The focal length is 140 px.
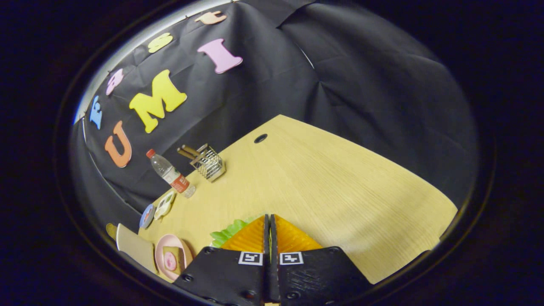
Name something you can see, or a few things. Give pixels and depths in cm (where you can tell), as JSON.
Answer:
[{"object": "pink plate", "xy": [160, 252]}, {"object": "wire-mesh holder", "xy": [208, 163]}, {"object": "desk", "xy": [331, 187], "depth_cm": 18.6}, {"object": "clear water bottle", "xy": [169, 173]}, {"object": "toaster", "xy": [133, 246]}]

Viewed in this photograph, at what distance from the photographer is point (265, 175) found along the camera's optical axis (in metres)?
0.30

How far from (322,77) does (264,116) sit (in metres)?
0.42

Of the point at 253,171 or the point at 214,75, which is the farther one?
the point at 214,75

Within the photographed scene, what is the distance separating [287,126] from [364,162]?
319 mm

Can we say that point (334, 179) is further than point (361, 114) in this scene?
No

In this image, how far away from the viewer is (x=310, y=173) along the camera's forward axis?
0.766 feet

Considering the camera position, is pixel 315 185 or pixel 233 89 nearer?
pixel 315 185

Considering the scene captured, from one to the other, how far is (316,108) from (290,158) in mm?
609

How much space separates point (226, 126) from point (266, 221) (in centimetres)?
66.7

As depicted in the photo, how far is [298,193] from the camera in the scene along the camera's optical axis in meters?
0.21

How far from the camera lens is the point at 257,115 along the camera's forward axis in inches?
27.97

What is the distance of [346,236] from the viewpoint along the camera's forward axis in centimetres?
11.4

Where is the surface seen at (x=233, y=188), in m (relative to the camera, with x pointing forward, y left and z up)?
(0.313, 0.102, -0.094)

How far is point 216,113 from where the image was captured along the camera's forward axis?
2.093 feet

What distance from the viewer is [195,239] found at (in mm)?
211

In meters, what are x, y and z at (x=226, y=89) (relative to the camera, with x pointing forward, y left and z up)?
(0.602, 0.257, 0.392)

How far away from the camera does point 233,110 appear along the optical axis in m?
0.66
